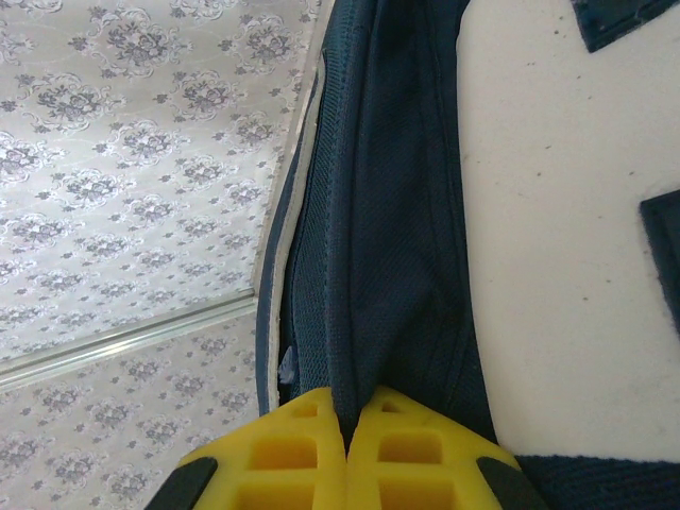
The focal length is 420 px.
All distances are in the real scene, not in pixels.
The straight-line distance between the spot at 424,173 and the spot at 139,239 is 56.9 cm.
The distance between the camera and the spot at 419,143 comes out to 9.9 cm.
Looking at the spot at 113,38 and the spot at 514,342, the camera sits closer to the spot at 514,342.
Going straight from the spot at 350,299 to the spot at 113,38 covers 39.4 cm.
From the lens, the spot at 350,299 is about 8.6 cm away.
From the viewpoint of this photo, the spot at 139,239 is 57.9 cm away.
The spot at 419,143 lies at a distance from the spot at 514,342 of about 5.0 cm.
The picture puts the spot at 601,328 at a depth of 6.6 cm.
